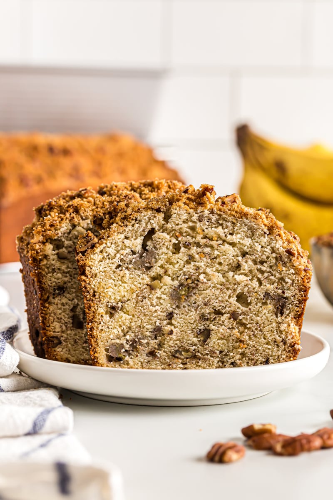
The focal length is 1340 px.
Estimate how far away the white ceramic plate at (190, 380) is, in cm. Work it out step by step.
Opposite edges: (17, 366), (324, 368)
Real size ≈ 14.7 cm
Size in pixels = √((324 - 17)² + (368 - 366)²) = 307 px
Depth = focal length × real size / size in pixels = 1340 × 14.7 / 307 = 64.2 cm
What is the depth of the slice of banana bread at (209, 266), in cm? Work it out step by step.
Opposite edges: (79, 273), (312, 273)
Real size ≈ 11.8 cm
Size in pixels = 312 - 79 = 233 px
Depth = focal length × real size / size in pixels = 1340 × 11.8 / 233 = 67.9 cm
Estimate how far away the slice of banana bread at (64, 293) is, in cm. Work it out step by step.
Opposite edges: (131, 182), (39, 357)
Real size ≈ 10.3 cm
Size in pixels = √((131 - 39)² + (357 - 182)²) = 198 px
Depth = focal length × real size / size in pixels = 1340 × 10.3 / 198 = 69.7 cm
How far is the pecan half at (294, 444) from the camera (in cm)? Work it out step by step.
Opposite edges: (272, 451), (322, 439)
Real size ≈ 2.3 cm
Size in pixels = √((322 - 272)² + (451 - 439)²) = 51 px
Depth = focal length × real size / size in pixels = 1340 × 2.3 / 51 = 60.4 cm
